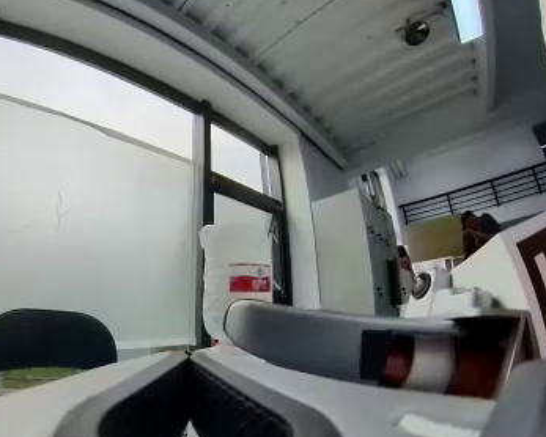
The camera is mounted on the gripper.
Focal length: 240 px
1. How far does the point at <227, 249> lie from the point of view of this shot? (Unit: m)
0.80 m
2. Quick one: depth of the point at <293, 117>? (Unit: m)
2.22 m
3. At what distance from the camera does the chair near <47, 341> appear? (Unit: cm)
42 cm
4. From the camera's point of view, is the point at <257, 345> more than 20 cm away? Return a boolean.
false
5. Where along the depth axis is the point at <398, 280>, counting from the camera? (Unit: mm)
2065 mm
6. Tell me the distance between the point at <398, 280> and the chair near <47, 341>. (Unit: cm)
239 cm
